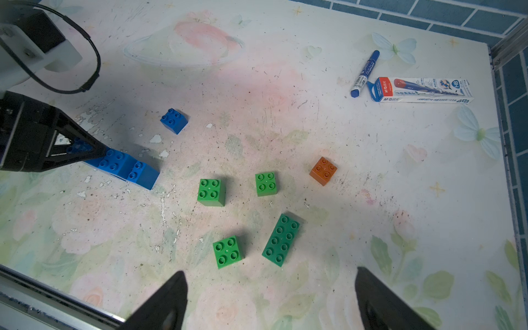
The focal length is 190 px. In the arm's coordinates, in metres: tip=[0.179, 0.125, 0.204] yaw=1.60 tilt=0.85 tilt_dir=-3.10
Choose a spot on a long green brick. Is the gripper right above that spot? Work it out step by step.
Long green brick: pixel (280, 240)
Where the gripper would land: (269, 259)
Offset right in the picture ≈ 0.018 m
Offset up in the picture ≈ 0.023 m
Picture right, in the arm's axes = (cos(yaw), sin(yaw)) = (cos(1.60), sin(1.60)) = (-0.029, 1.000)
Picture up, in the arm's axes = (-sin(yaw), cos(yaw)) = (-1.000, -0.029)
Move = offset right × picture right + offset up × picture up = 0.018 × (-0.029, 1.000) + 0.023 × (-1.000, -0.029) = (-0.024, 0.017) m
Goal = tip + move = (0.179, 0.125) + (-0.024, 0.017) = (0.155, 0.142) m
Distance to move = √((-0.024)² + 0.017²) = 0.029 m
Lined up (within 0.02 m)? 0.029 ≥ 0.02, so no
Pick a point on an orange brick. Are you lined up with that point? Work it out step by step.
Orange brick: pixel (324, 170)
Where the gripper would land: (269, 259)
Offset right in the picture ≈ 0.090 m
Offset up in the picture ≈ 0.124 m
Picture right, in the arm's axes = (cos(yaw), sin(yaw)) = (cos(1.60), sin(1.60)) = (-0.029, 1.000)
Picture up, in the arm's axes = (-sin(yaw), cos(yaw)) = (-1.000, -0.029)
Move = offset right × picture right + offset up × picture up = 0.090 × (-0.029, 1.000) + 0.124 × (-1.000, -0.029) = (-0.127, 0.086) m
Goal = tip + move = (0.179, 0.125) + (-0.127, 0.086) = (0.052, 0.211) m
Distance to move = √((-0.127)² + 0.086²) = 0.153 m
Lined up (within 0.02 m)? 0.153 ≥ 0.02, so no
